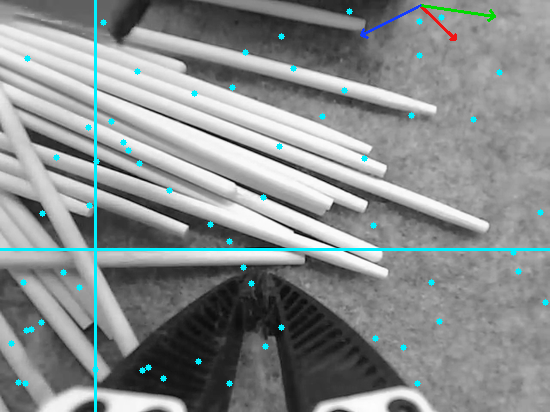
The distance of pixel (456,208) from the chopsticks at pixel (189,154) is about 9.8 centimeters.
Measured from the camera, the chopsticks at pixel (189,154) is 13.4 centimeters away.
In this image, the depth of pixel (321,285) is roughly 13.6 centimeters.
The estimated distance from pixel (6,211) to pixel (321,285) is 10.9 centimeters.
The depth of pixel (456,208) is 14.2 centimeters.
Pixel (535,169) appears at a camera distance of 14.5 centimeters.
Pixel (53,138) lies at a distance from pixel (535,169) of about 17.4 centimeters.
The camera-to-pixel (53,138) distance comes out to 13.3 centimeters.
